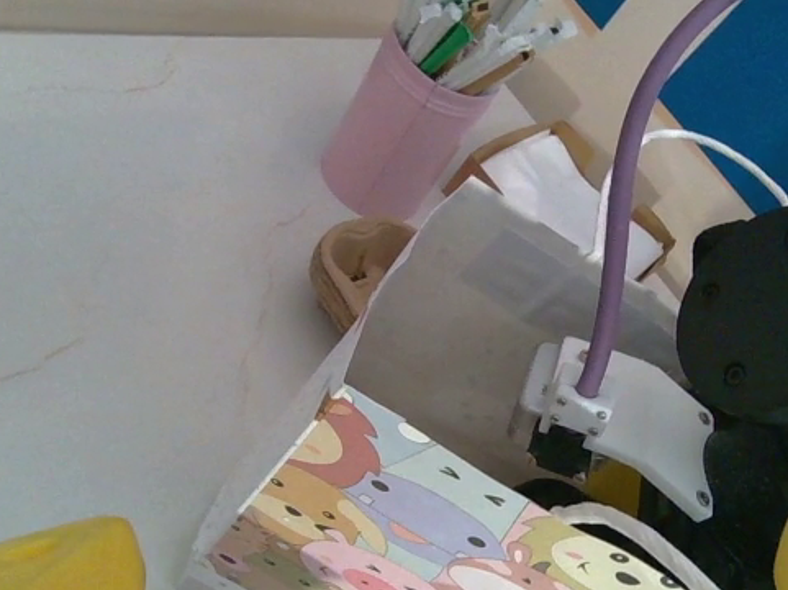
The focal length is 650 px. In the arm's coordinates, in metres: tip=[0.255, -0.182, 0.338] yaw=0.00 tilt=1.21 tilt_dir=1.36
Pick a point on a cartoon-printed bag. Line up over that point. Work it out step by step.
Cartoon-printed bag: pixel (357, 544)
Where the gripper would land: below the picture
Offset right in the picture ≈ 0.037 m
Offset up in the picture ≈ 0.052 m
Picture right, in the arm's axes = (cos(yaw), sin(yaw)) = (cos(0.00), sin(0.00)) = (1.000, 0.000)
Picture up, in the arm's axes = (-sin(yaw), cos(yaw)) = (0.000, 1.000)
Move = offset right × picture right + offset up × picture up = 0.037 × (1.000, 0.000) + 0.052 × (0.000, 1.000) = (0.037, 0.052) m
New position = tip + move = (0.255, -0.182) + (0.037, 0.052) = (0.292, -0.130) m
Length of the move = √(0.037² + 0.052²) = 0.064 m
Lined up before moving (within 0.02 m)? 0.064 ≥ 0.02, so no
